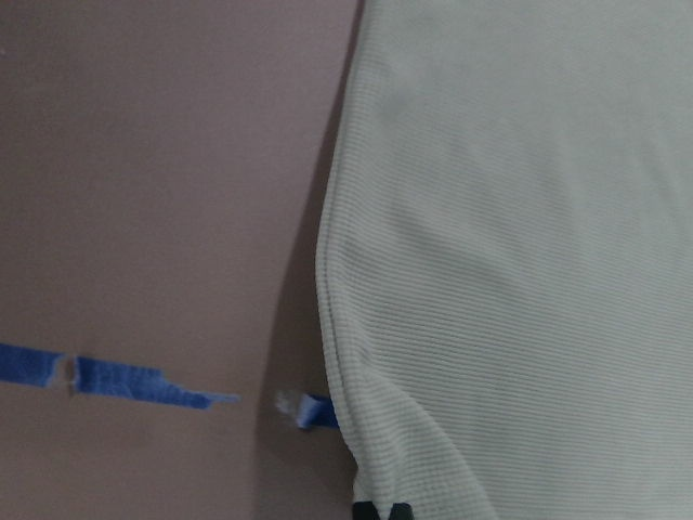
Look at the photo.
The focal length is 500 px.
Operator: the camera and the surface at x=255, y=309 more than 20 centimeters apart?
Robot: No.
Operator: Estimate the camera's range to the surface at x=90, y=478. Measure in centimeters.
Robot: About 14.6 centimeters.
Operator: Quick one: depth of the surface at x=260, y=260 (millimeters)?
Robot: About 169 millimeters.
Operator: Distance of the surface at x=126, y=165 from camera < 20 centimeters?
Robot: Yes.
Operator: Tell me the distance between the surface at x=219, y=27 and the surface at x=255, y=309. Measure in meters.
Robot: That's roughly 0.094 meters.
